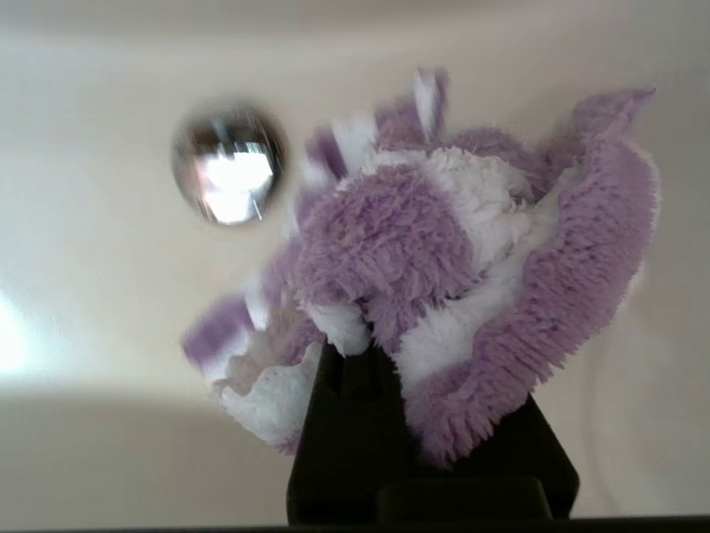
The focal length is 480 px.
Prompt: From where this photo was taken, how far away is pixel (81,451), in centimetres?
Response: 31

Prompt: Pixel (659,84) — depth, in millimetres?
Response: 191

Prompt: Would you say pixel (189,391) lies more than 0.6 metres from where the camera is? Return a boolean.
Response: False

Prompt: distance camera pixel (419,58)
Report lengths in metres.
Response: 0.22

